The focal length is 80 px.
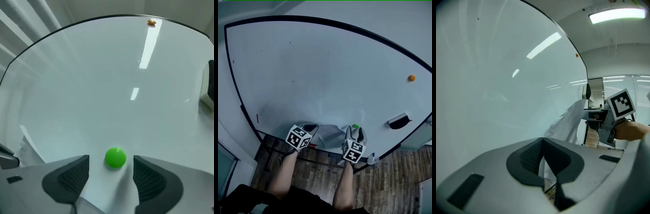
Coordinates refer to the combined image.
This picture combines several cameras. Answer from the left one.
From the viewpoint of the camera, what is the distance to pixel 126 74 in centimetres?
14.3

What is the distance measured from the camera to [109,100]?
0.439ft

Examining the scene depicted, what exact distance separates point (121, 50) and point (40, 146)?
0.266m

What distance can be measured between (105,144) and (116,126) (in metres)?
0.032

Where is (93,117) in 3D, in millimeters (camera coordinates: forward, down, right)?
(130, 16, -21)

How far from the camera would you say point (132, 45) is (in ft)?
0.545

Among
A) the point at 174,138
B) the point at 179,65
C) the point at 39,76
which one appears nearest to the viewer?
the point at 174,138

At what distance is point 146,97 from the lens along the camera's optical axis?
12.5cm

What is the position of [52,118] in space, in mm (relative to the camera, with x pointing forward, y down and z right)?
(143, 21, -106)

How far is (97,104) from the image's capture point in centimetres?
13.5

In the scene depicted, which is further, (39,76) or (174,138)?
(39,76)

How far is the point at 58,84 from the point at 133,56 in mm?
168

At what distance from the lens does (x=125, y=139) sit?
11.2 centimetres

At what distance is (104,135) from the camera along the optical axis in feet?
0.389

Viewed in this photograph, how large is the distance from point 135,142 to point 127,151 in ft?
0.059

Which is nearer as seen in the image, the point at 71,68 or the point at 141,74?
the point at 141,74

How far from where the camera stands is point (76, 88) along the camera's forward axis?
15.2 cm

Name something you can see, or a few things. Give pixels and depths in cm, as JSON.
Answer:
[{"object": "green magnet", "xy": [115, 158], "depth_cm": 10.4}]
